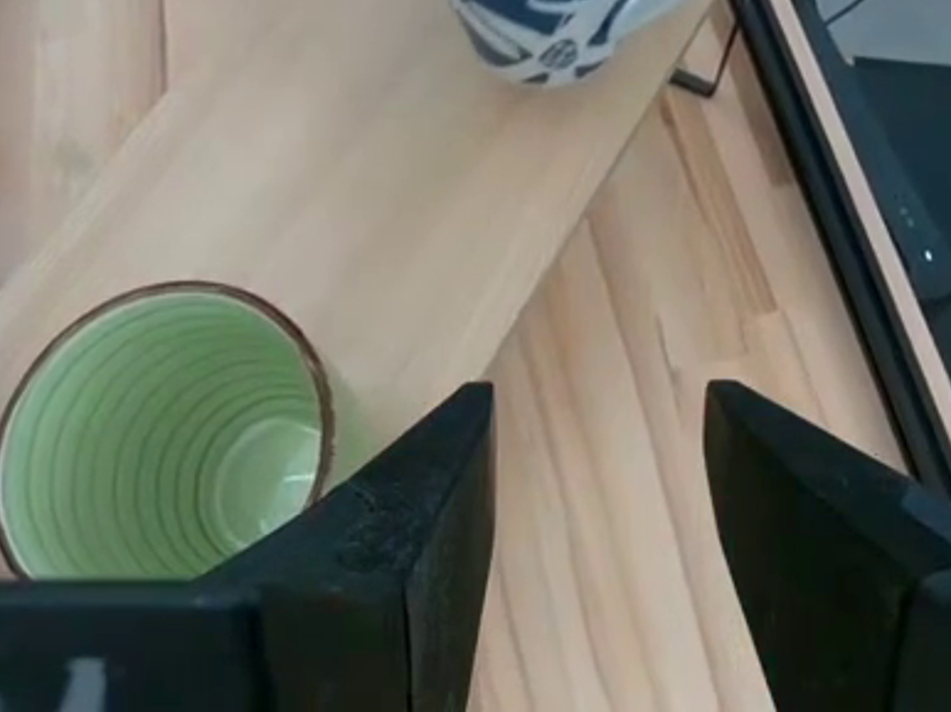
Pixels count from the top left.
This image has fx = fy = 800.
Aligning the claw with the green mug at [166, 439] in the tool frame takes 12.8 centimetres to the left and 8.5 centimetres down.
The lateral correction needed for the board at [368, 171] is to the left.
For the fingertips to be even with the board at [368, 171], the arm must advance 24.7 centimetres.
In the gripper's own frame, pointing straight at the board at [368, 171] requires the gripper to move down.
